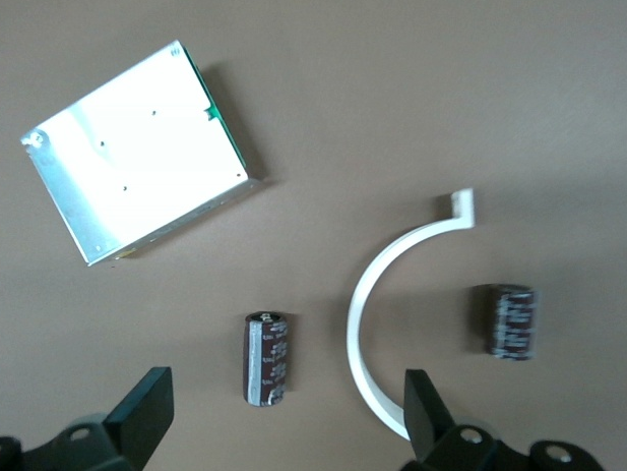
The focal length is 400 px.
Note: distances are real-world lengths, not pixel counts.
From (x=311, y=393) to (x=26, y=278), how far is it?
0.25m

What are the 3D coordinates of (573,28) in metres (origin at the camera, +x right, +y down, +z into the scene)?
(0.173, -0.137, 0.262)

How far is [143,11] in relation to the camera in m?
0.29

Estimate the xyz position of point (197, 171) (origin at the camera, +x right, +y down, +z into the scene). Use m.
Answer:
(-0.075, -0.042, 0.257)

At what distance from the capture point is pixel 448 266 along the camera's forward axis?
0.927 feet

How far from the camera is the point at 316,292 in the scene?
294 millimetres

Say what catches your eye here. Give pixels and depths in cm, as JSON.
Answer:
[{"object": "electrolytic capacitor", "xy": [266, 358], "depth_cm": 27.4}]

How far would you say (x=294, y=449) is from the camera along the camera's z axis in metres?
0.31

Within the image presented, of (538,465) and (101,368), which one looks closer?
(538,465)

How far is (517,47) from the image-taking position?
0.27 m

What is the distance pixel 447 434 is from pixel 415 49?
250 millimetres

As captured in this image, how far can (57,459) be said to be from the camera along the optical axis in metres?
0.10

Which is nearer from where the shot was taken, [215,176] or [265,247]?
[215,176]

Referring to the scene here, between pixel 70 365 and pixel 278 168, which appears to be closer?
pixel 278 168

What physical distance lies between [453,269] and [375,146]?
0.341 feet

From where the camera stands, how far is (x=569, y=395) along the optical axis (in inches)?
11.07

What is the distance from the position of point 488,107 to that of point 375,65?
0.08 m

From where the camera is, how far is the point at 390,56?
0.903 ft
